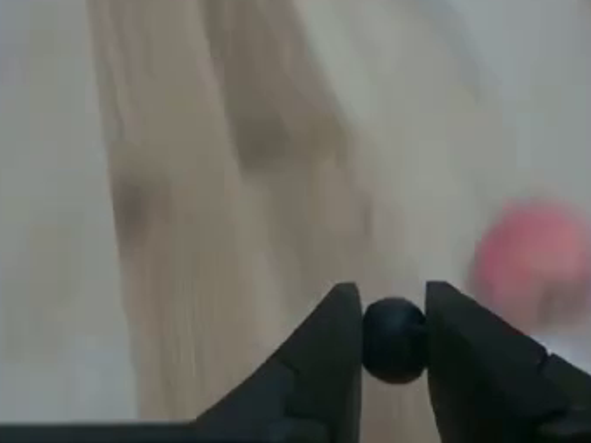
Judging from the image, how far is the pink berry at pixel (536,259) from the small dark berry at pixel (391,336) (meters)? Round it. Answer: 0.06 meters
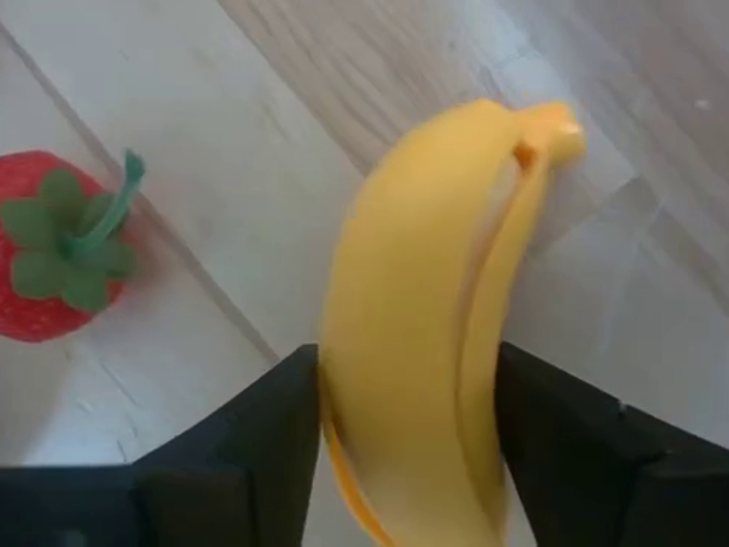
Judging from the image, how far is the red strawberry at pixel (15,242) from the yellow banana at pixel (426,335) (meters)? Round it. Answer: 0.08 meters
